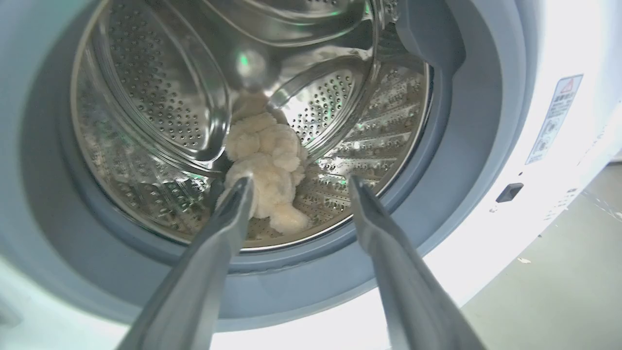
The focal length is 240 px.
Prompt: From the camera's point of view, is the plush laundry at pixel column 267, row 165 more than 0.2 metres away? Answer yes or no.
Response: yes

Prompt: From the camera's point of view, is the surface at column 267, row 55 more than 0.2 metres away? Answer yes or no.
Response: yes

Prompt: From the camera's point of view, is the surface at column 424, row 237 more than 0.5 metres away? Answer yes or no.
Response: no

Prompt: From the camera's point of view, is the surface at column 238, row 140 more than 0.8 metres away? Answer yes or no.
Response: no

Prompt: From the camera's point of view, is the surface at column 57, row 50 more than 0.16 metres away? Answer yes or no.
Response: no

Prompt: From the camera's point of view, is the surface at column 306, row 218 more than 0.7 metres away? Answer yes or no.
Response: no

